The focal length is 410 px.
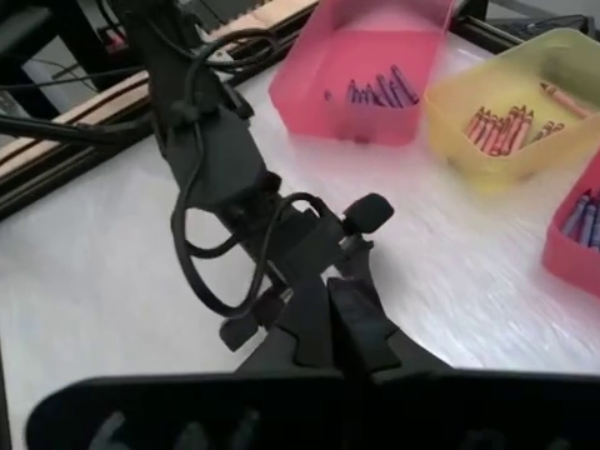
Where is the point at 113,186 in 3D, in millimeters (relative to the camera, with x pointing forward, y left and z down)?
(572, 269, -55)

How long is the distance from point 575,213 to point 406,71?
0.289 meters

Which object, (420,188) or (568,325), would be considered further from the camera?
(420,188)

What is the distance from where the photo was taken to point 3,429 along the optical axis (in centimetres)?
38.3

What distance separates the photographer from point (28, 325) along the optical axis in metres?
0.460

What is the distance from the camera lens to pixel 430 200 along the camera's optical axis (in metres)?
0.449

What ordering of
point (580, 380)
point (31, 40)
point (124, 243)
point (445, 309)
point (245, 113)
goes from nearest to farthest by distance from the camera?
1. point (580, 380)
2. point (245, 113)
3. point (445, 309)
4. point (124, 243)
5. point (31, 40)

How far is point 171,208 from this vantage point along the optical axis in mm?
523

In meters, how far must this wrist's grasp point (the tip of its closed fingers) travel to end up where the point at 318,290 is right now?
0.015

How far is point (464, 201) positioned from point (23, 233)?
1.901ft

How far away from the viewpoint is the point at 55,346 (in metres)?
0.436

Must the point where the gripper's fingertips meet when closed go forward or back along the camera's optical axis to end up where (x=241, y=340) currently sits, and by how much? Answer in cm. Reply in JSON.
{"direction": "forward", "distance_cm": 23.0}

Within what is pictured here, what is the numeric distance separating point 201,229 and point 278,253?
205 millimetres

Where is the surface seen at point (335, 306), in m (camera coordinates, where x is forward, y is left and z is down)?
(0.085, -0.007, 0.017)

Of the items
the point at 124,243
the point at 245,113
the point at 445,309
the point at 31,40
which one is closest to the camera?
the point at 245,113

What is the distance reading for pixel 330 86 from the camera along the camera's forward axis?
1.919 ft

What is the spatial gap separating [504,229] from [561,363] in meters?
0.134

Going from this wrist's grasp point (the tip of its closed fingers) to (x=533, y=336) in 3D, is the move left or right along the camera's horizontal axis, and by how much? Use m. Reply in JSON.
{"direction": "right", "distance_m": 0.189}

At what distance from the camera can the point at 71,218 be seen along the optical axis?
0.551 meters

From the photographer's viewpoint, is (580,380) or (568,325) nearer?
(580,380)

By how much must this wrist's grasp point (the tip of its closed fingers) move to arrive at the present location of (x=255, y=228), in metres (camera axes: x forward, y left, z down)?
(0.202, 0.041, -0.017)

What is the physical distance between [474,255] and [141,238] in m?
0.383

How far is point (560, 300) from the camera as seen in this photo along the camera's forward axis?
0.359 meters

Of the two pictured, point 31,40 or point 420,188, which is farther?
point 31,40

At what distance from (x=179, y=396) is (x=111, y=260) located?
508 millimetres

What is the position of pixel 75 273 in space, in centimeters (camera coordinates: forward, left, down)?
(49.2, 27.9, 6.0)

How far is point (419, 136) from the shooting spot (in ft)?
1.658
